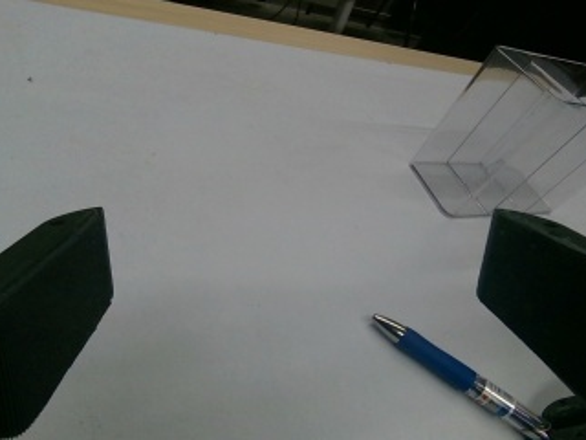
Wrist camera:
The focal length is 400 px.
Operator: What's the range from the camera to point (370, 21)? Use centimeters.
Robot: 234.7
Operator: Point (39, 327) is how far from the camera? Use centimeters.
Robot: 6.4
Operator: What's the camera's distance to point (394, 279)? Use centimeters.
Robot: 23.9
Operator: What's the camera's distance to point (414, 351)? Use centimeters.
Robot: 20.4
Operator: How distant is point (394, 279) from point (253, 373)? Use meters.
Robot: 0.107
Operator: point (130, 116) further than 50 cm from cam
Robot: Nope.
